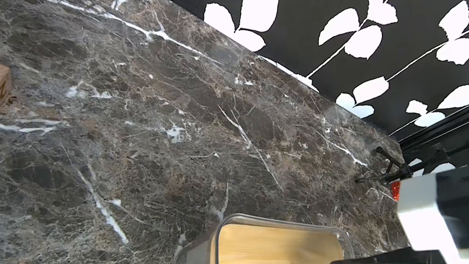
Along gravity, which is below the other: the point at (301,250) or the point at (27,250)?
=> The point at (27,250) is lower.
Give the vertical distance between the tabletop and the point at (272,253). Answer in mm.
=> Its height is 89 millimetres.
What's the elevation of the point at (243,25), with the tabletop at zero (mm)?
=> It's 17 millimetres up.
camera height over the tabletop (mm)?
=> The camera is at 298 millimetres.
